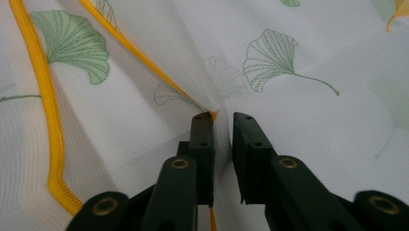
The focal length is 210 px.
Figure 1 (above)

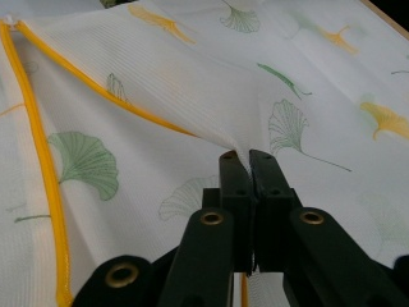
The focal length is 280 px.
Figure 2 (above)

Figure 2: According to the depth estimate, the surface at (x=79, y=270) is 14.2 cm from the camera.
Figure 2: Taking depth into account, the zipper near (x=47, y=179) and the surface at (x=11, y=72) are 8.8 cm apart.
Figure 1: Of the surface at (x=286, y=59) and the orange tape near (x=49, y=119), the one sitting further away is the surface at (x=286, y=59).
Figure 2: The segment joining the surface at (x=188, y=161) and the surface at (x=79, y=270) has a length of 8.6 cm.
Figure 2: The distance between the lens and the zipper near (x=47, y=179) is 16.2 cm.
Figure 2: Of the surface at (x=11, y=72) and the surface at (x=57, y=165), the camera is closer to the surface at (x=57, y=165).
